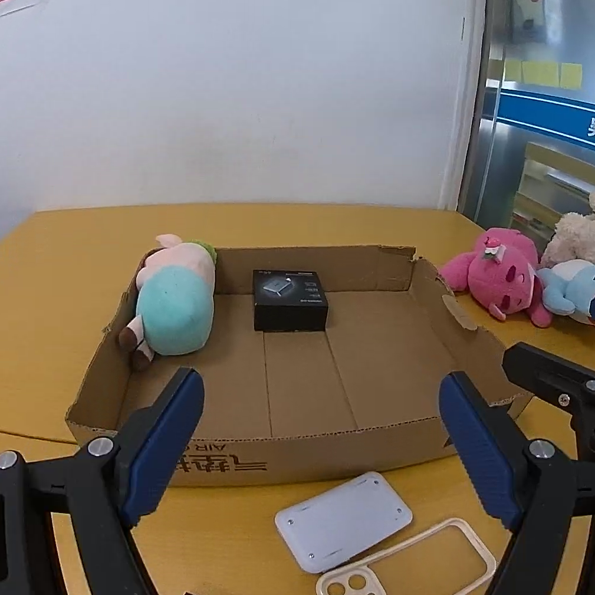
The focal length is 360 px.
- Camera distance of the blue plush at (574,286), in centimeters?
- roughly 51.4 cm
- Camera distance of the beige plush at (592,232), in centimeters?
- roughly 54.4 cm
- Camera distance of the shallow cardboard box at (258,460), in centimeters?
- roughly 25.7 cm
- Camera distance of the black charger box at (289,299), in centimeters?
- roughly 48.2 cm
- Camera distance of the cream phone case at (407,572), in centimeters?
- roughly 21.4 cm
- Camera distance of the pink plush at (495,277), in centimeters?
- roughly 54.8 cm
